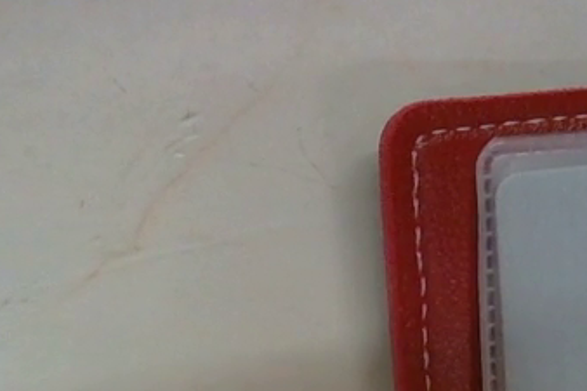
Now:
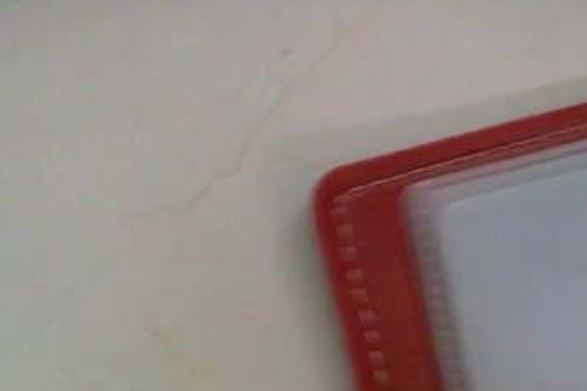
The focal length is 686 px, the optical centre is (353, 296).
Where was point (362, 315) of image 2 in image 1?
moved
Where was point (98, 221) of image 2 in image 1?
out of view
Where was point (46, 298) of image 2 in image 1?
out of view
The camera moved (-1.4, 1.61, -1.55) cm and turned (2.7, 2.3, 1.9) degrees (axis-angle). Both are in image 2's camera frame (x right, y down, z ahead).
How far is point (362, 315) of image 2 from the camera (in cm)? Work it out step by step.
Same point in image 1: it moved, so can't triangulate
Depth by eye: about 9.9 cm
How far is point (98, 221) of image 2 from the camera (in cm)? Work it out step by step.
Same point in image 1: out of view, so can't triangulate
Depth by eye: about 9.3 cm
